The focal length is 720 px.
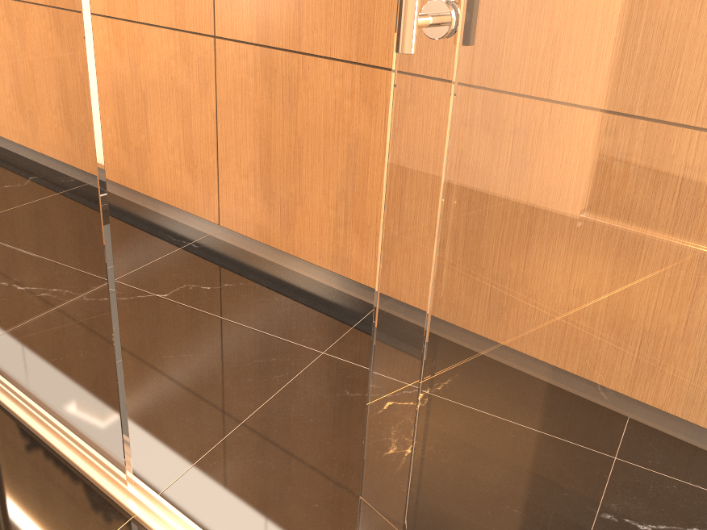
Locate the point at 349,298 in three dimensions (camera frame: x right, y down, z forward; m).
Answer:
(-0.02, 0.13, 2.90)

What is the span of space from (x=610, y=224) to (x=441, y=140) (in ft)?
0.82

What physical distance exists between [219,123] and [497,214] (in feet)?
7.77

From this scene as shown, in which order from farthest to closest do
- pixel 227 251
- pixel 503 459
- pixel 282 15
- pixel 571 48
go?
pixel 227 251 > pixel 282 15 > pixel 503 459 > pixel 571 48

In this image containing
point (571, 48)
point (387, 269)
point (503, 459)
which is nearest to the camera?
point (571, 48)

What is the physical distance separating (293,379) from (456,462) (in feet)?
4.47

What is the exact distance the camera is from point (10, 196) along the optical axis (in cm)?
179

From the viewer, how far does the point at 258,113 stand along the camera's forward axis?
288 centimetres

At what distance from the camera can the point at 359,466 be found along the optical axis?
1.99 meters

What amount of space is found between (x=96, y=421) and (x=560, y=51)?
5.04 ft

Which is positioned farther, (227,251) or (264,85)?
(227,251)

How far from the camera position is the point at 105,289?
162 centimetres

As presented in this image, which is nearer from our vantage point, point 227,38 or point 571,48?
point 571,48

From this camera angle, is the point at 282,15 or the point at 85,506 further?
the point at 282,15

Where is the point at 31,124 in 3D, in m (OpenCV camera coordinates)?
(-0.73, -0.32, 1.61)

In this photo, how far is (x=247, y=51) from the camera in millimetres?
2817

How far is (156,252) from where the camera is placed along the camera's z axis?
3.20 metres

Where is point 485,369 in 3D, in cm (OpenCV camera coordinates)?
(18, 14, 95)

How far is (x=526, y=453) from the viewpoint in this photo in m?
0.95

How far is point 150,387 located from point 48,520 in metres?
0.58

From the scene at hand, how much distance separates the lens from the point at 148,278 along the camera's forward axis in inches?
117

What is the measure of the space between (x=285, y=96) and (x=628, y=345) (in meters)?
2.16

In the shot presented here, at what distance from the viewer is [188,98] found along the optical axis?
10.3ft
